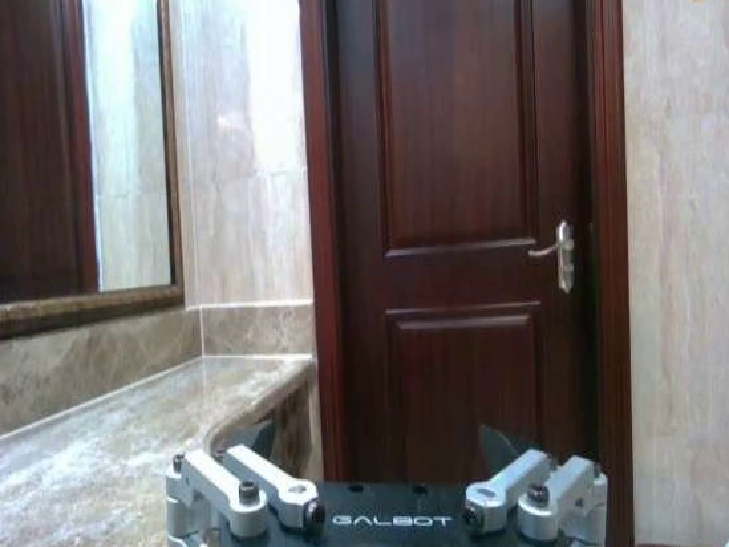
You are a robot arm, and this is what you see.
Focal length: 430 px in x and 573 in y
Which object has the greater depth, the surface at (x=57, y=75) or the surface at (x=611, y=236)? the surface at (x=57, y=75)
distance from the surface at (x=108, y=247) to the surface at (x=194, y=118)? 16.4 in
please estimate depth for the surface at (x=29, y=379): 30.0 in
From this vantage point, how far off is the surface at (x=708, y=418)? 40.9 in
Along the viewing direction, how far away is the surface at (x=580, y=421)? 46.7 in
